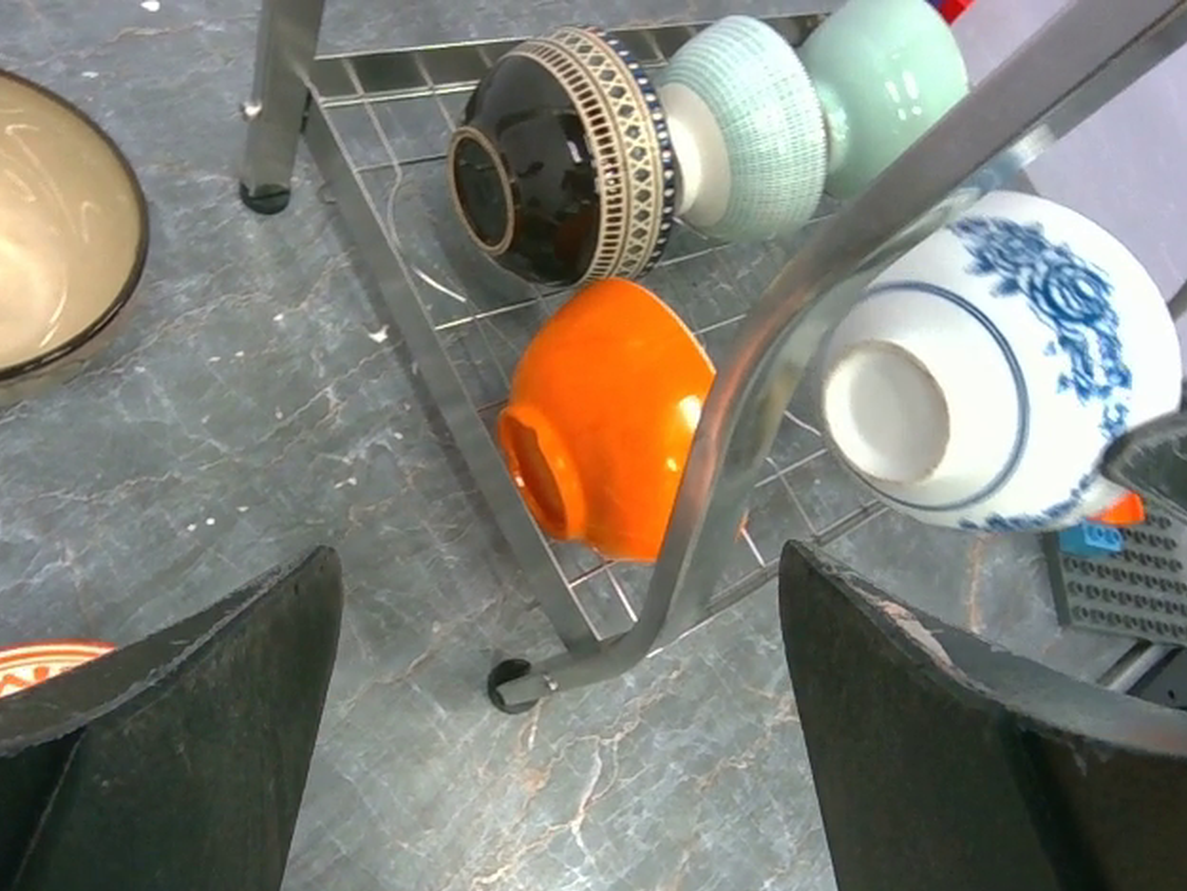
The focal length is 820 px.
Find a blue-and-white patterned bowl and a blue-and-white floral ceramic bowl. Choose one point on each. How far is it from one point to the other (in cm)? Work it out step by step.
Blue-and-white patterned bowl: at (741, 103), depth ≈ 37.1 cm
Blue-and-white floral ceramic bowl: at (1005, 346), depth ≈ 23.1 cm
Offset in the image plane ≈ 13.7 cm
Depth offset = 37.1 - 23.1 = 14.0 cm
Distance = √(offset in the image plane² + depth offset²) = √(13.7² + 14.0²) = 19.6 cm
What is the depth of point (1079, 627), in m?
0.522
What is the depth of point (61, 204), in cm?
31.3
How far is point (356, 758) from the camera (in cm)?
32.7
